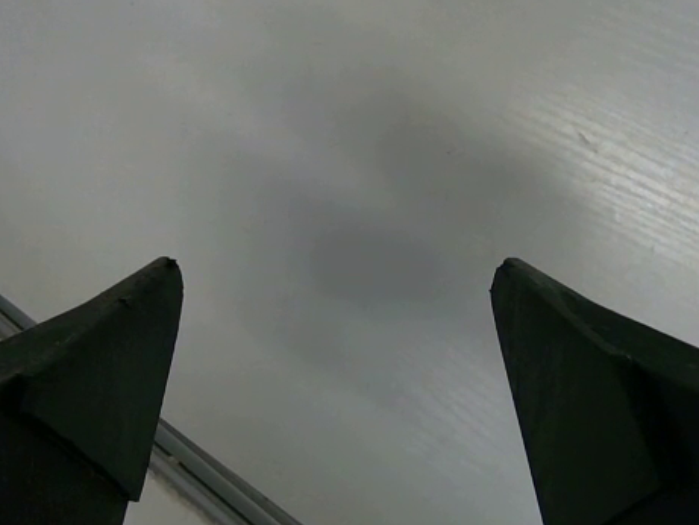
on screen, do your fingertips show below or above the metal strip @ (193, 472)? above
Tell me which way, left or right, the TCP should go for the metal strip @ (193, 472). left
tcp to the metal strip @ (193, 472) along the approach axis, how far 0.011 m
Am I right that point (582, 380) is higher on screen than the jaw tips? no
